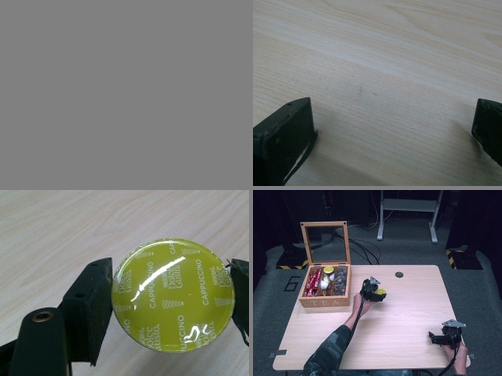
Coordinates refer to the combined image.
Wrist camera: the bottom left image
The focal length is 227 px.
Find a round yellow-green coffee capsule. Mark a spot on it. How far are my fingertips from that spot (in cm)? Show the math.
Where the fingertips would meet: at (171, 279), depth ≈ 11.4 cm
Round yellow-green coffee capsule: at (173, 294), depth ≈ 8.2 cm
Forward = object depth - fingertip depth = 8.2 - 11.4 = -3.2 cm
Right of the fingertips ≈ -0.2 cm
Down from the fingertips ≈ 0.3 cm
Distance = √(forward² + right² + down²) = √((-3.2)² + (-0.2)² + 0.3²) = 3.2 cm
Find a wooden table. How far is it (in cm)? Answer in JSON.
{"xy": [25, 229], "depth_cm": 21.2}
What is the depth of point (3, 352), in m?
0.063
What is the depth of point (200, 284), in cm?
8.4
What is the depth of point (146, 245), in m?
0.093
